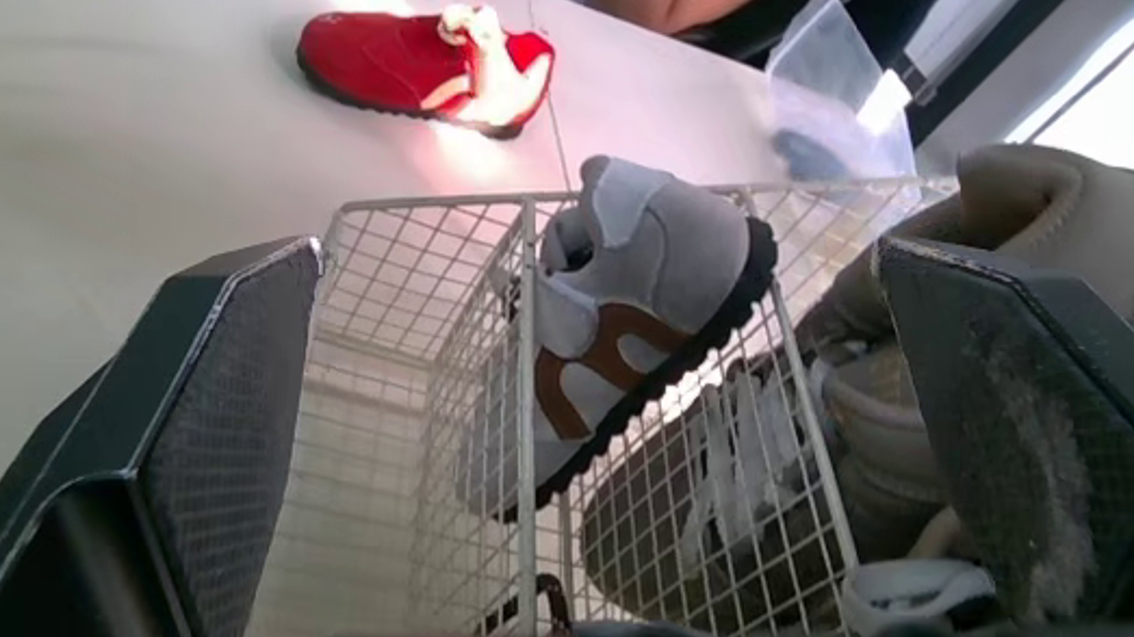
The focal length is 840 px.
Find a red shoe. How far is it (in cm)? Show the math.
Location: (454, 70)
Edge pixels: (304, 31), (548, 84)
Span in pixels = sqrt((548 - 304)**2 + (84 - 31)**2) = 250 px
Physical span ~ 15.3 cm
Distance = focal length * physical span / span in pixels = 840 * 15.3 / 250 = 51.4 cm
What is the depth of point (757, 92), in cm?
77.8
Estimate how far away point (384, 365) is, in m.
0.40
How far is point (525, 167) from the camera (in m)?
0.55
